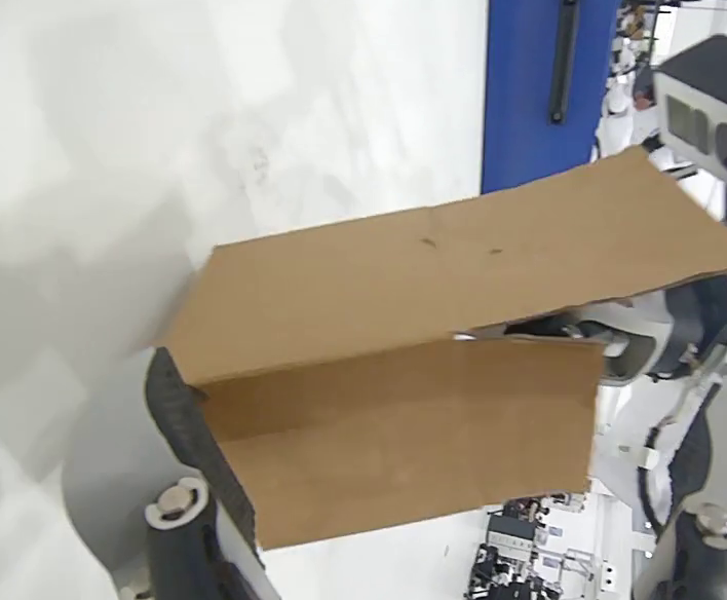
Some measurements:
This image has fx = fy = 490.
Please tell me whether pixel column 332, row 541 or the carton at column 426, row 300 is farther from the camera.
Pixel column 332, row 541 is the farther one.
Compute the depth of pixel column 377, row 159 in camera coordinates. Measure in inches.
Roughly 13.1 inches from the viewpoint.
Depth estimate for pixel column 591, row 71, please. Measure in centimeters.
Somewhere near 56.2 centimeters.
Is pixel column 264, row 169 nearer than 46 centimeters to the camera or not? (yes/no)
Yes
